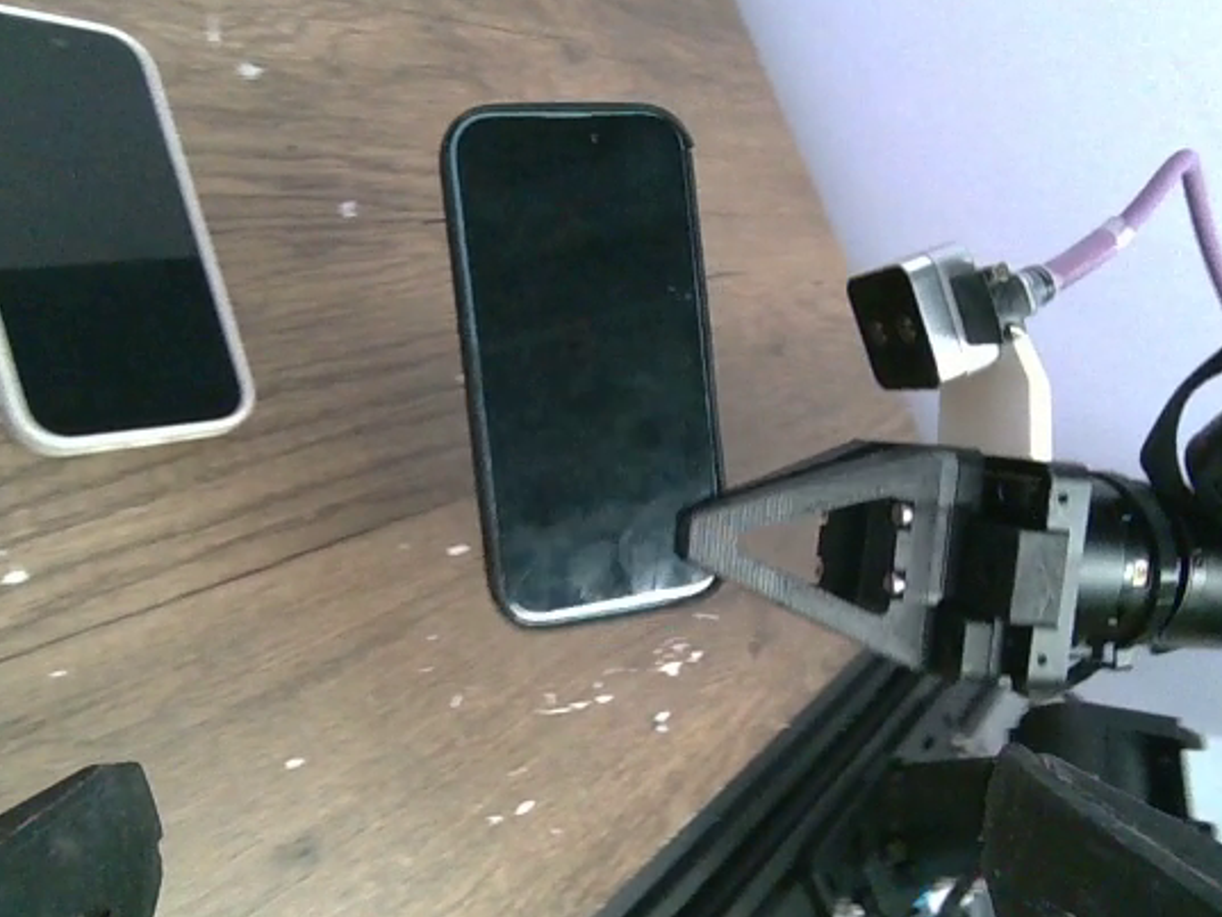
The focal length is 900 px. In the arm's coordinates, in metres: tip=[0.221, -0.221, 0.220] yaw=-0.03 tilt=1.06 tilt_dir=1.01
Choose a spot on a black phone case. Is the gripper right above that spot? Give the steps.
Black phone case: pixel (497, 110)
Where the gripper would land: (52, 858)
Offset right in the picture: about 0.041 m
Offset up in the picture: about 0.189 m
Picture right, in the arm's axes = (cos(yaw), sin(yaw)) = (cos(-0.03), sin(-0.03)) = (1.000, -0.030)
Picture up, in the arm's axes = (-sin(yaw), cos(yaw)) = (0.030, 1.000)
Move = offset right * picture right + offset up * picture up = 0.041 * (1.000, -0.030) + 0.189 * (0.030, 1.000) = (0.047, 0.188) m
Goal = tip + move = (0.221, -0.221) + (0.047, 0.188) = (0.268, -0.033) m
Length of the move = sqrt(0.047^2 + 0.188^2) = 0.194 m
Lined up (within 0.02 m)? 0.194 >= 0.02, so no
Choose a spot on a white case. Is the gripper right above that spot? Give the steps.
White case: pixel (42, 440)
Where the gripper would land: (52, 858)
Offset right in the picture: about -0.028 m
Offset up in the picture: about 0.112 m
Picture right, in the arm's axes = (cos(yaw), sin(yaw)) = (cos(-0.03), sin(-0.03)) = (1.000, -0.030)
Picture up, in the arm's axes = (-sin(yaw), cos(yaw)) = (0.030, 1.000)
Move = offset right * picture right + offset up * picture up = -0.028 * (1.000, -0.030) + 0.112 * (0.030, 1.000) = (-0.025, 0.113) m
Goal = tip + move = (0.221, -0.221) + (-0.025, 0.113) = (0.196, -0.108) m
Length of the move = sqrt((-0.025)^2 + 0.113^2) = 0.116 m
Lined up (within 0.02 m)? 0.116 >= 0.02, so no
